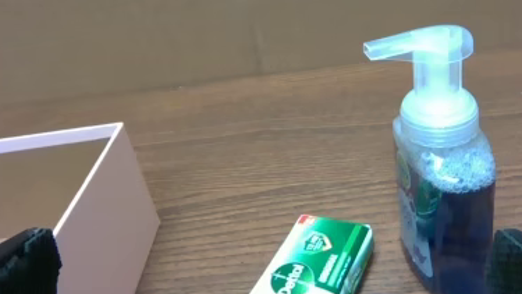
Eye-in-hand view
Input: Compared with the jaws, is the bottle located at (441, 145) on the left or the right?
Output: Right
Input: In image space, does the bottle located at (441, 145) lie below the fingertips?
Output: No
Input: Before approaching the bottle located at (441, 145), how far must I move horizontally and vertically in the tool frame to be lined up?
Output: 9.1 cm to the right and 5.2 cm down
